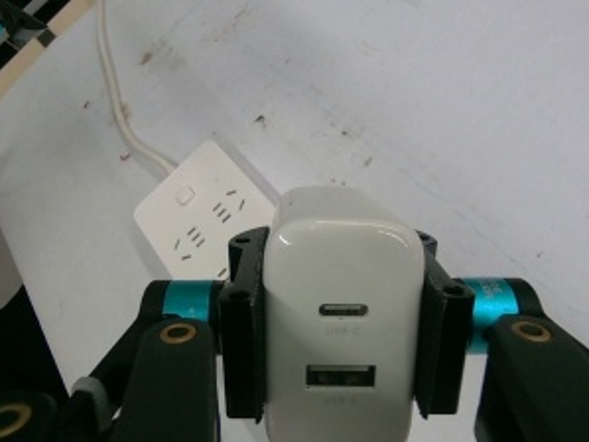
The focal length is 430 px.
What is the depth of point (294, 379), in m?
0.087
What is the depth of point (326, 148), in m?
0.321
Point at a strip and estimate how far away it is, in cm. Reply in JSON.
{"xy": [197, 220], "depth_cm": 30.4}
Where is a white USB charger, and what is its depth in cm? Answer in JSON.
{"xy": [341, 334], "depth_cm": 8.4}
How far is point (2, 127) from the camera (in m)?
0.479
